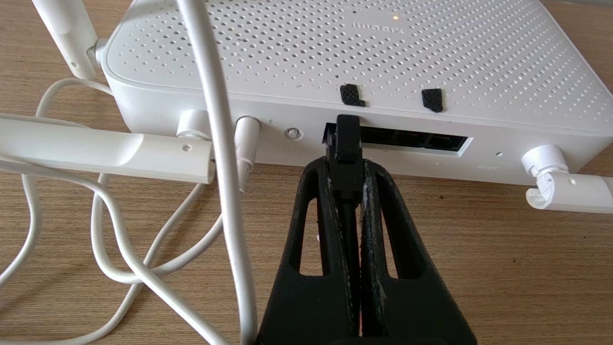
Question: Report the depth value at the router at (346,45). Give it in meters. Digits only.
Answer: 0.134

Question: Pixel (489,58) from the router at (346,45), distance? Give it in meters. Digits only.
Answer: 0.056

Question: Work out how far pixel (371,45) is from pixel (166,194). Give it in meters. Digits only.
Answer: 0.104

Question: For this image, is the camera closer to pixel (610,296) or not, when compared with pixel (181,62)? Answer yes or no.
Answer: no

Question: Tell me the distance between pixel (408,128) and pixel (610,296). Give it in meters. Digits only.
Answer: 0.121

